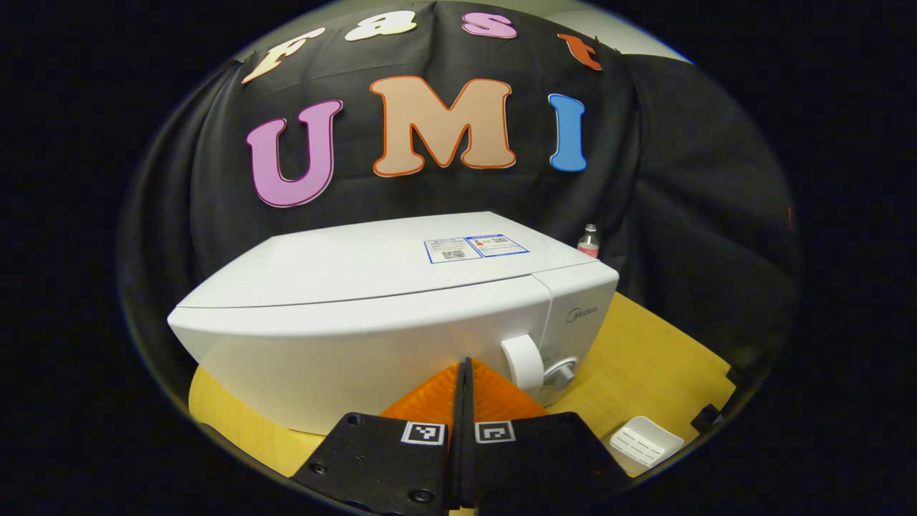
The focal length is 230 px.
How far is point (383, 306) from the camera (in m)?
0.115
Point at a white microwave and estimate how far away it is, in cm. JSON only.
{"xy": [372, 316], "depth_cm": 10.7}
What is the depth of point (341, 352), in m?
0.102
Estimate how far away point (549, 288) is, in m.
0.129
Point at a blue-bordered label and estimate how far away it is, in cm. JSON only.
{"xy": [479, 244], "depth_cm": 20.0}
